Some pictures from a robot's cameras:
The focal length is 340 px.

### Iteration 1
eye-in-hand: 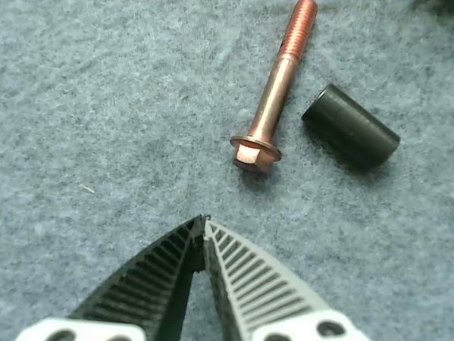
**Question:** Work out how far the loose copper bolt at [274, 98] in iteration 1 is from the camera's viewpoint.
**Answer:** 13.4 cm


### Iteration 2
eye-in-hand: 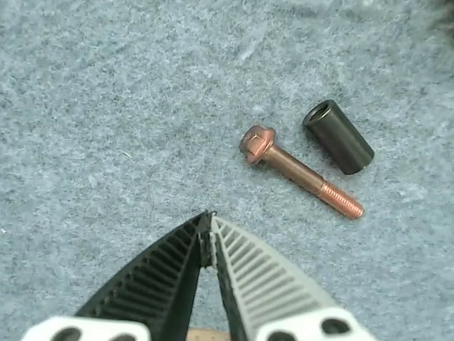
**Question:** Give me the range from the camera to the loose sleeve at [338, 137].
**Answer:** 15.9 cm

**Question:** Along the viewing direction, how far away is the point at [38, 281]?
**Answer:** 20.6 cm


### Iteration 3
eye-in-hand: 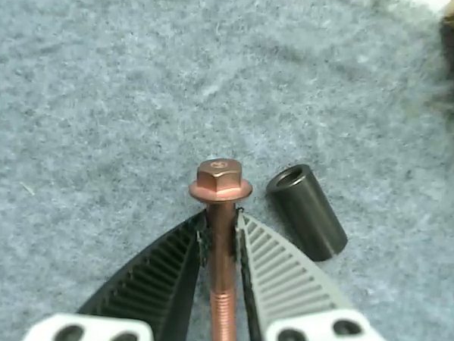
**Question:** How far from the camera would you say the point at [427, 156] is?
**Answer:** 14.1 cm

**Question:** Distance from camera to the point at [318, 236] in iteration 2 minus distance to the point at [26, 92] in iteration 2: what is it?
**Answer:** 2.5 cm

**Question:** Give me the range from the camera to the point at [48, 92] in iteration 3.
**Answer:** 12.3 cm

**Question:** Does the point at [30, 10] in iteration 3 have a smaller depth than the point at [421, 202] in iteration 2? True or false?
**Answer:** true

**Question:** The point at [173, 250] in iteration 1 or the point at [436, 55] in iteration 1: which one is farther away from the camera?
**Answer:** the point at [436, 55] in iteration 1

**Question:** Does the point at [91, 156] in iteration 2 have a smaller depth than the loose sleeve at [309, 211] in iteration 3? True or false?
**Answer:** false

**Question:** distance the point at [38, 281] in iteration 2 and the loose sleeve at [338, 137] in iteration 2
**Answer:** 19.1 cm

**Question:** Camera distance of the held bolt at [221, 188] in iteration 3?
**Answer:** 11.2 cm

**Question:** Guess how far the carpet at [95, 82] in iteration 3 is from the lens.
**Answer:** 12.3 cm

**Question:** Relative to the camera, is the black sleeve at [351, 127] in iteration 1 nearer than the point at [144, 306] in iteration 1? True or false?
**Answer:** false

